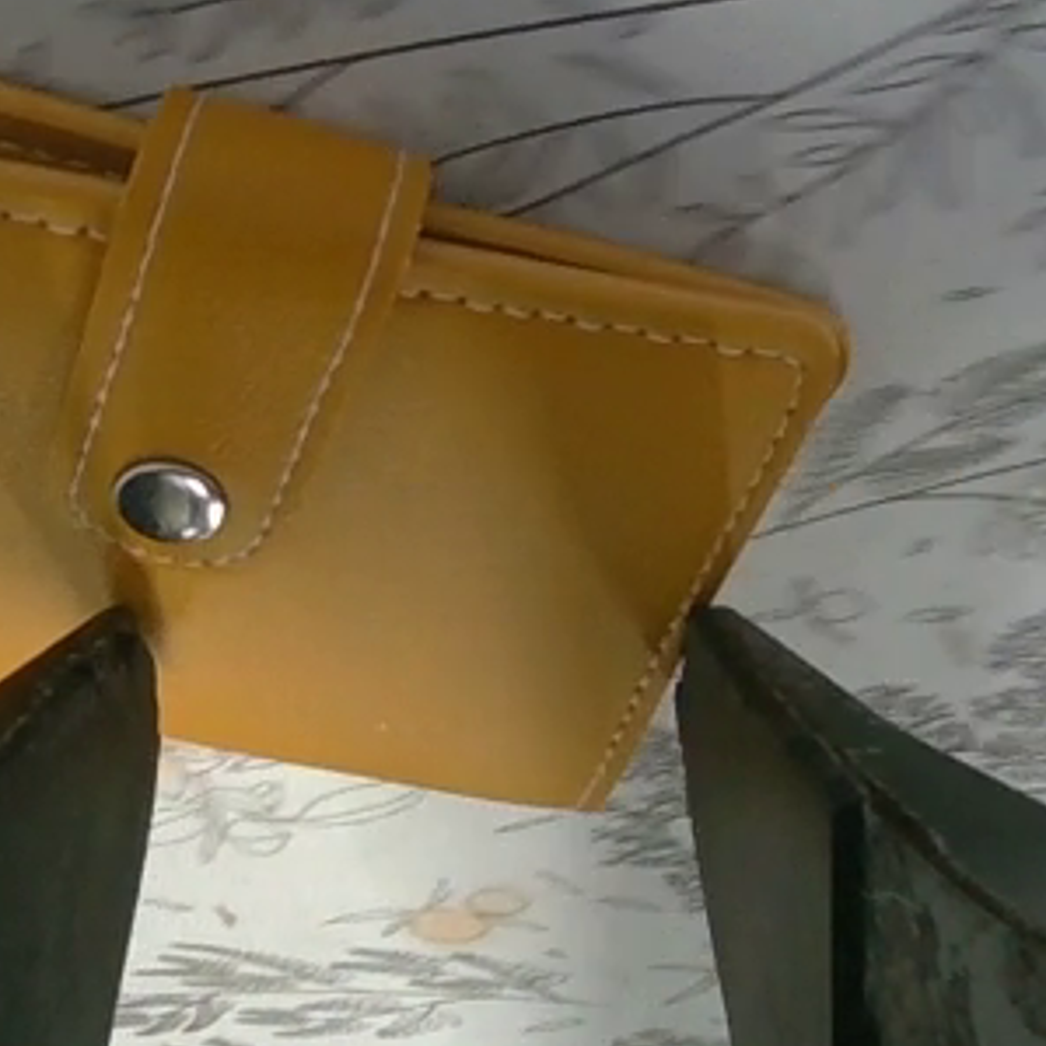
1. With the gripper opened to 1.6 inches, will the strap fit between the fingers? Return JSON.
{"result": true}
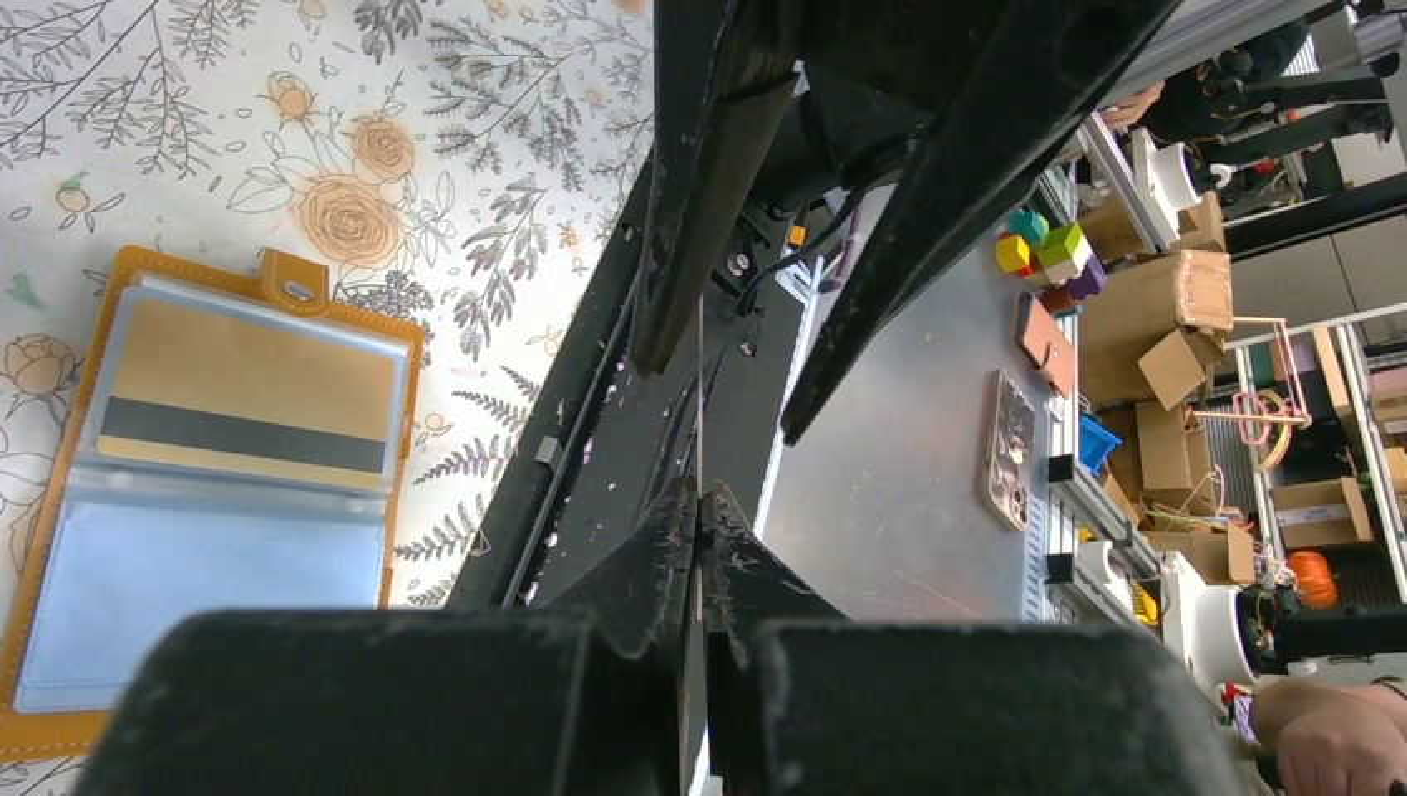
2. With the gripper opened to 3 inches, will the tan credit card fit between the fingers? Return JSON.
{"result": true}
